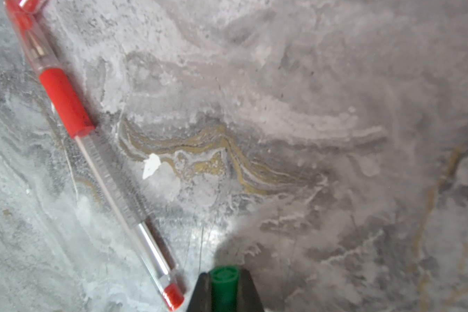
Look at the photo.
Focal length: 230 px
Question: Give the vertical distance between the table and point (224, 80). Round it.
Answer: 0 centimetres

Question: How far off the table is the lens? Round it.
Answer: 8 centimetres

